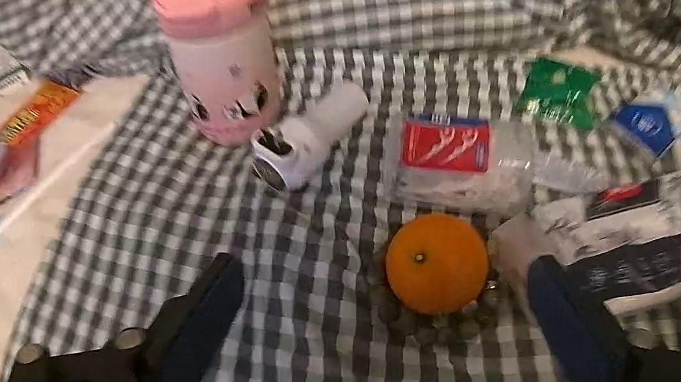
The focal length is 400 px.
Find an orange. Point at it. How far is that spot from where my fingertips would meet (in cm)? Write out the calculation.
Where the fingertips would meet: pixel (383, 254), depth ≈ 13.1 cm
Orange: pixel (436, 257), depth ≈ 19.0 cm
Forward = object depth - fingertip depth = 19.0 - 13.1 = 5.9 cm
Right of the fingertips ≈ 2.6 cm
Down from the fingertips ≈ 1.8 cm
Total distance = sqrt(forward^2 + right^2 + down^2) = sqrt(5.9^2 + 2.6^2 + 1.8^2) = 6.7 cm
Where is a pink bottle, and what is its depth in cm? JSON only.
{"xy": [209, 7], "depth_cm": 21.1}
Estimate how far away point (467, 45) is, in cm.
35.8
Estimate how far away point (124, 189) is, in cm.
25.7
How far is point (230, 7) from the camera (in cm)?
21.9
